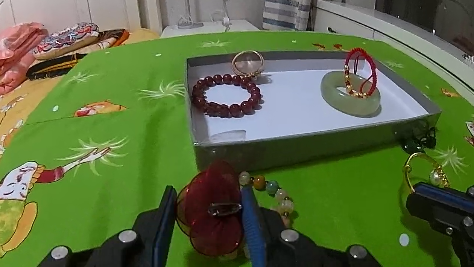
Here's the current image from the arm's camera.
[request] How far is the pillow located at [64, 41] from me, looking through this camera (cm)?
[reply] 87.3 cm
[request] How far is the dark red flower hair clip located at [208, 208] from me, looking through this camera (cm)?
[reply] 10.2 cm
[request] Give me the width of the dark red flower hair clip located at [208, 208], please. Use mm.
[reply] 31 mm
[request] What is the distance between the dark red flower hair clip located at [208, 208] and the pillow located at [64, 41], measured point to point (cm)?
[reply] 113.2 cm
